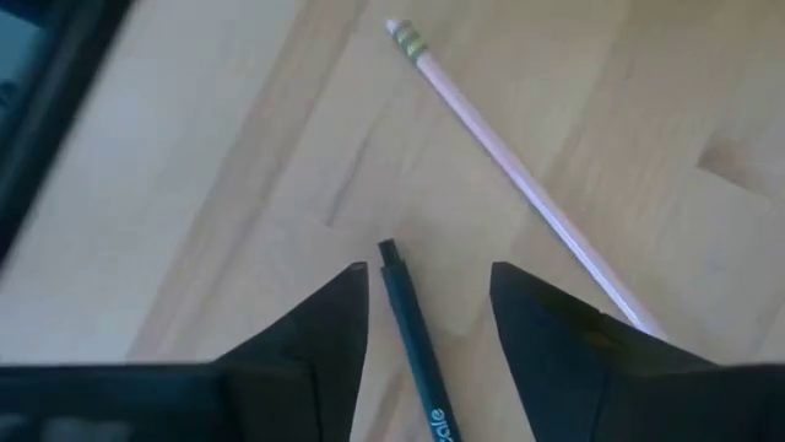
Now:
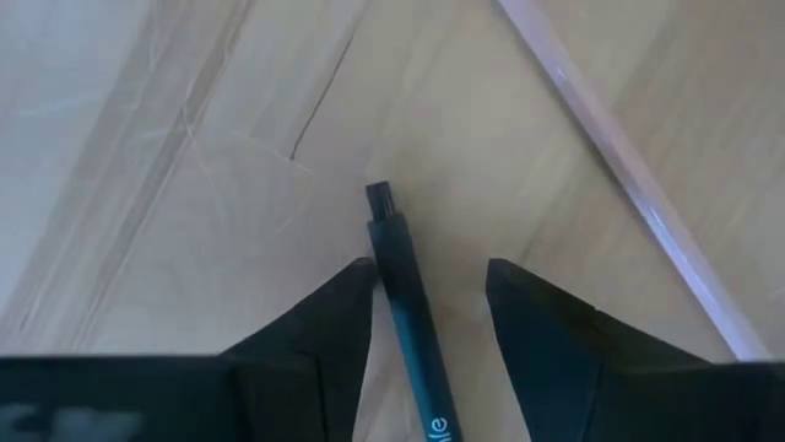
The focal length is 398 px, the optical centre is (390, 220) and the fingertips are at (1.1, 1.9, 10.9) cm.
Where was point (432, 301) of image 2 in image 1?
[428, 324]
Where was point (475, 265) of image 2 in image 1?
[459, 294]
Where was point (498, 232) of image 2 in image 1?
[474, 269]
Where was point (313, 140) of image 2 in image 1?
[344, 213]
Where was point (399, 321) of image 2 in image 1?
[406, 340]
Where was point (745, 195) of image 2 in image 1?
[649, 238]
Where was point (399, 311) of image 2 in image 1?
[405, 332]
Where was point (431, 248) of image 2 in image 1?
[426, 285]
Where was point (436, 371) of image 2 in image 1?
[433, 373]
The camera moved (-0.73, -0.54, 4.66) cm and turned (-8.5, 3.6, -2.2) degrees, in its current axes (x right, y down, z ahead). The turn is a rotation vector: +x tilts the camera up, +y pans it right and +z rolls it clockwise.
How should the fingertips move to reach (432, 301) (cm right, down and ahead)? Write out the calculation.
In image 1: (428, 324)
Lens distortion: small
Corrected for the turn = (428, 324) rotated by (8.5, -3.6, 2.2) degrees = (399, 263)
Disparity in y = 263 - 301 = -38 px
Pixels from centre = 263 - 220 = 43 px
Depth = (focal length · move down - pixels from centre · move ahead) / disparity = (398 · (-0.54) - 43 · 4.66) / (-38) = (-214.92 - 200.38) / (-38) = -415.3 / (-38) = 10.9 cm
Right of the camera = (x - centre x) · depth / focal length = (432 - 390) · 10.9 / 398 = 1.2 cm
Down from the camera = (y - centre y) · depth / focal length = (301 - 220) · 10.9 / 398 = 2.2 cm
From the fingertips = (right, down, depth) - fingertips = (1.2, 2.2, 10.9) - (1.1, 1.9, 10.9) = (0.1, 0.3, 0.0) cm
Would the fingertips close on that exact spot? yes
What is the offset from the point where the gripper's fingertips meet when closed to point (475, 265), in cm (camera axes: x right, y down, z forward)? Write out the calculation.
In image 1: (459, 294)
Lens distortion: small
Corrected for the turn = (459, 294) rotated by (8.5, -3.6, 2.2) degrees = (431, 236)
Disparity in x = 431 - 475 = -44 px
Pixels from centre = 431 - 390 = 41 px
Depth = (focal length · move right - pixels from centre · move ahead) / disparity = (398 · (-0.73) - 41 · 4.66) / (-44) = (-290.54 - 191.06) / (-44) = -481.6 / (-44) = 10.9 cm
Right of the camera = (x - centre x) · depth / focal length = (475 - 390) · 10.9 / 398 = 2.3 cm
Down from the camera = (y - centre y) · depth / focal length = (265 - 220) · 10.9 / 398 = 1.2 cm
From the fingertips = (right, down, depth) - fingertips = (2.3, 1.2, 10.9) - (1.1, 1.9, 10.9) = (1.2, -0.7, 0.0) cm
Would the fingertips close on that exact spot? yes
